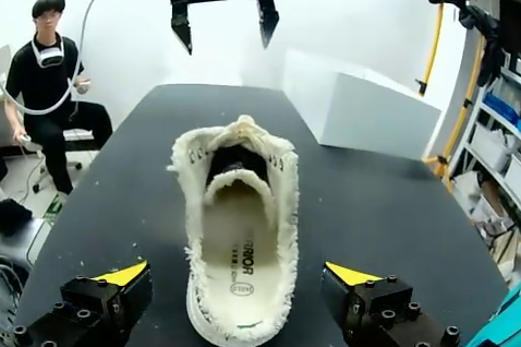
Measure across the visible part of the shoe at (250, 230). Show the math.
Actual size ≈ 7.5 cm
Endpoints: (188, 239), (297, 225)
Apparent size = √((297 - 188)² + (239 - 225)²) = 110 px
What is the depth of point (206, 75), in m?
1.40
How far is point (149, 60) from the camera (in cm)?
126.8
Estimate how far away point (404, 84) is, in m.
1.43
